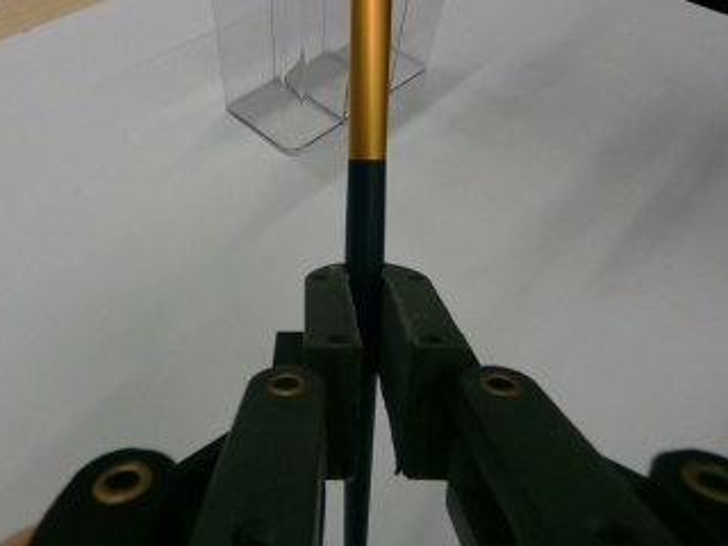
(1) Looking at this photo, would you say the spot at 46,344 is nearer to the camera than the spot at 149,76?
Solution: yes
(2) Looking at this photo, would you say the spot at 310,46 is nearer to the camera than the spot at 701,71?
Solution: yes
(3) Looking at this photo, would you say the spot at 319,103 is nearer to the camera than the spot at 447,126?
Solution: yes
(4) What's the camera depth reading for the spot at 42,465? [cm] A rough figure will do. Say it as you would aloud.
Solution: seventeen centimetres
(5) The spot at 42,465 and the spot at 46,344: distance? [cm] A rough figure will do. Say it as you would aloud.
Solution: five centimetres
